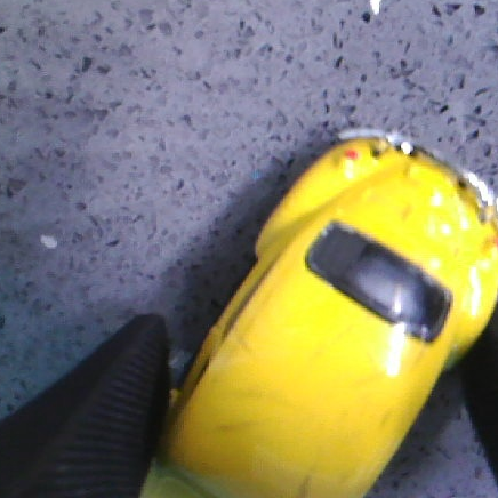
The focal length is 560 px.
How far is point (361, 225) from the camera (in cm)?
9.9
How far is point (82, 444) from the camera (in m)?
0.074
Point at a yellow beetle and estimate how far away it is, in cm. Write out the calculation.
Location: (371, 286)
Edges: (235, 295), (427, 397)
Size in the image = √((427 − 235)² + (397 − 295)²) = 217 px
True size ≈ 3.9 cm
Depth = focal length × true size / size in the image = 560 × 3.9 / 217 = 10.1 cm
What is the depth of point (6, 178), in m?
0.144
